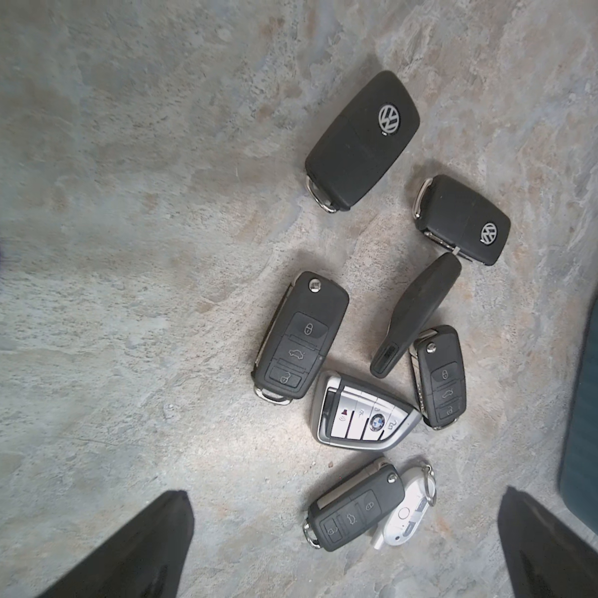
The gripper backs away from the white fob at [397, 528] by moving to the left.
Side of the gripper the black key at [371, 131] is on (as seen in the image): right
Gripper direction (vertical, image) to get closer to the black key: up.
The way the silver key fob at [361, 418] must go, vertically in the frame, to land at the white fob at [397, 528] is down.
